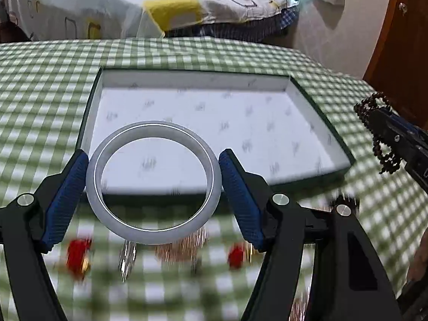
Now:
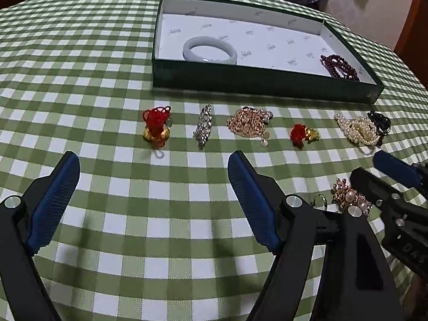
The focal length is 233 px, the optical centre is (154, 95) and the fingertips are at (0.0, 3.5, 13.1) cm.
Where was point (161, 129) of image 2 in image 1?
[81, 264]
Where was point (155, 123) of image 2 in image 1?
[76, 257]
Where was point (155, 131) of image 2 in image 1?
[75, 266]
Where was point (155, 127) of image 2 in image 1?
[75, 262]
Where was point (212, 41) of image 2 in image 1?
[153, 131]
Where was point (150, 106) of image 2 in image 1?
[73, 232]
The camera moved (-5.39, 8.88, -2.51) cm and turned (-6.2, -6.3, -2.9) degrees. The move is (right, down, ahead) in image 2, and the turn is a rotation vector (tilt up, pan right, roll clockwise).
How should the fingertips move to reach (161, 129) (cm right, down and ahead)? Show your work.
In image 1: (81, 264)
Lens distortion: too large to triangulate
Depth by eye ~ 18.9 cm
Right of the camera = (x - centre x) * depth / focal length = (161 - 154) * 18.9 / 233 = 0.6 cm
Down from the camera = (y - centre y) * depth / focal length = (129 - 95) * 18.9 / 233 = 2.8 cm
From the fingertips = (right, down, depth) - fingertips = (0.6, 2.8, 18.9) - (0.0, 3.5, 13.1) = (0.6, -0.7, 5.8) cm
If I closed now, would that point be between the fingertips? no
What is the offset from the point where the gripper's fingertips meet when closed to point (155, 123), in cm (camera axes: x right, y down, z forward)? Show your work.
In image 1: (76, 257)
Lens distortion: too large to triangulate
Depth by eye ~ 18.9 cm
Right of the camera = (x - centre x) * depth / focal length = (155 - 154) * 18.9 / 233 = 0.1 cm
Down from the camera = (y - centre y) * depth / focal length = (123 - 95) * 18.9 / 233 = 2.3 cm
From the fingertips = (right, down, depth) - fingertips = (0.1, 2.3, 18.9) - (0.0, 3.5, 13.1) = (0.1, -1.2, 5.8) cm
If I closed now, would that point be between the fingertips? no
